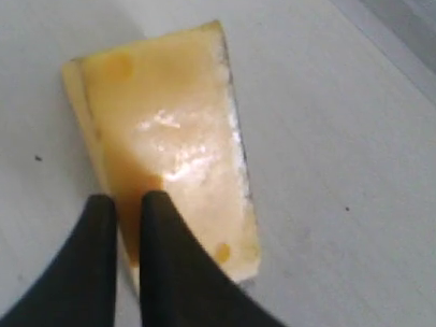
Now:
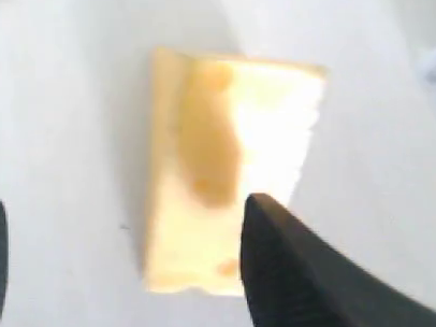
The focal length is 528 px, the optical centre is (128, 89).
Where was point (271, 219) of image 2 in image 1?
on the gripper
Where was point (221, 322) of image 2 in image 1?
hidden
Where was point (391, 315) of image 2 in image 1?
on the gripper
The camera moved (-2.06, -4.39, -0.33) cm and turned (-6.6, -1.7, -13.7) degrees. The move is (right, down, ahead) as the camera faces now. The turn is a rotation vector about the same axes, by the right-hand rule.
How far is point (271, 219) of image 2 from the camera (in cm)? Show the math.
Same point in image 1: it moves with the camera, so can't triangulate
Estimated depth ≈ 10.2 cm
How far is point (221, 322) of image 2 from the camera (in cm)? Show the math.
Same point in image 1: hidden, so can't triangulate
Estimated depth ≈ 15.2 cm
